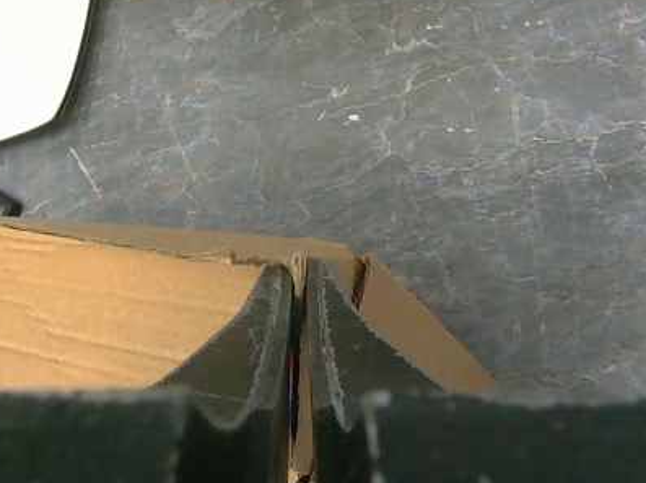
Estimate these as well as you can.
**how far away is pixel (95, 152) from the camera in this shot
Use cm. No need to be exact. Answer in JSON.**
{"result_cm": 50}

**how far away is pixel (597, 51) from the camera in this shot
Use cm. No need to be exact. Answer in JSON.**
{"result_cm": 34}

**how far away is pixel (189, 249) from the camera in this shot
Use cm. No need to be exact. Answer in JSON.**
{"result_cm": 19}

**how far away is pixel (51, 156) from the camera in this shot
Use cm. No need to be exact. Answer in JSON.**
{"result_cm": 52}

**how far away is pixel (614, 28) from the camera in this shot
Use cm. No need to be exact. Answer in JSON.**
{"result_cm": 34}

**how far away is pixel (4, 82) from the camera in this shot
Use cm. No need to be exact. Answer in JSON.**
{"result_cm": 55}

